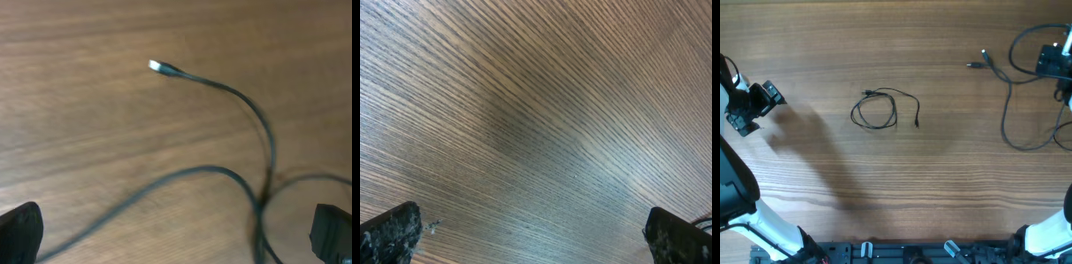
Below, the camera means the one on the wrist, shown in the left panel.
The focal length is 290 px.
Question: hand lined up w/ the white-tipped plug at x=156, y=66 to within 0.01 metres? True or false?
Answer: false

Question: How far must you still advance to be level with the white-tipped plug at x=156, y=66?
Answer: Approx. 18.9 centimetres.

